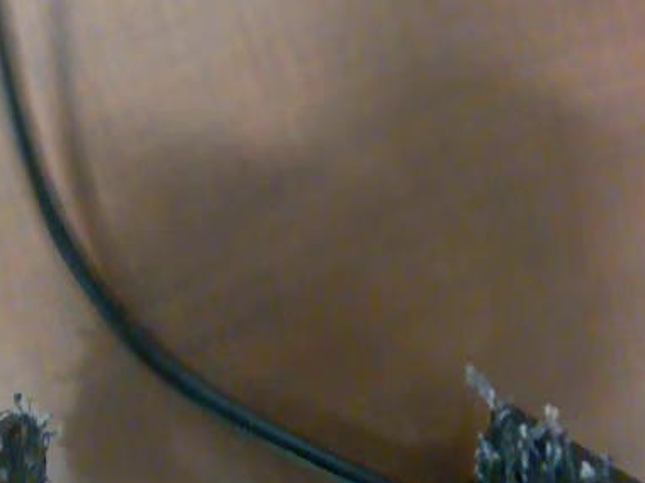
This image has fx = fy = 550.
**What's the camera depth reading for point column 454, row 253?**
about 112 mm

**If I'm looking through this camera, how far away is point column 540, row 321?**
about 111 mm

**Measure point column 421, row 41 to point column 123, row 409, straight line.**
about 98 mm

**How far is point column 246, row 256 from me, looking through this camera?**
about 112 mm

